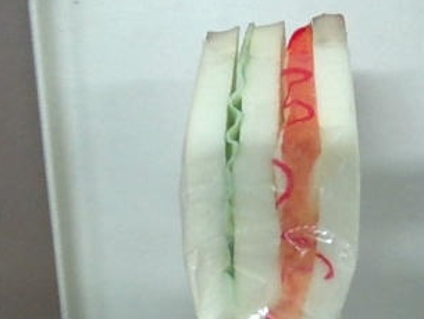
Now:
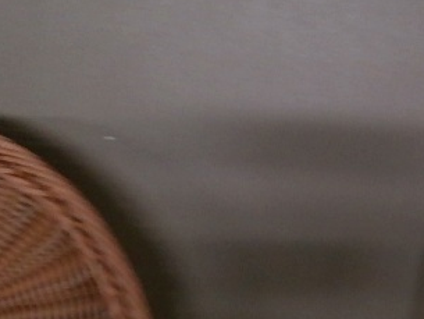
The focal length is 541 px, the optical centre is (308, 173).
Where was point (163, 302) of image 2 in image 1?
out of view
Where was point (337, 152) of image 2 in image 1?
out of view
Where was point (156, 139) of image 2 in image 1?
out of view
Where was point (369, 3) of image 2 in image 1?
out of view
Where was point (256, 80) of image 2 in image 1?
out of view
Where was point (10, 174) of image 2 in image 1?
out of view
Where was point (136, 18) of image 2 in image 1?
out of view
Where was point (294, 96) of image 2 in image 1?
out of view
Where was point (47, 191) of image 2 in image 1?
out of view
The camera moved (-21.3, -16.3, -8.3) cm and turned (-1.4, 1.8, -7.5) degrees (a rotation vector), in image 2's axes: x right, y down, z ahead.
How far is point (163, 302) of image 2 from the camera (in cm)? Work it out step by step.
Match in image 1: out of view, so can't triangulate
Depth by eye ≈ 35.8 cm
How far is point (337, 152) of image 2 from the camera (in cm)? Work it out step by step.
Match in image 1: out of view, so can't triangulate
Depth by eye ≈ 33.9 cm
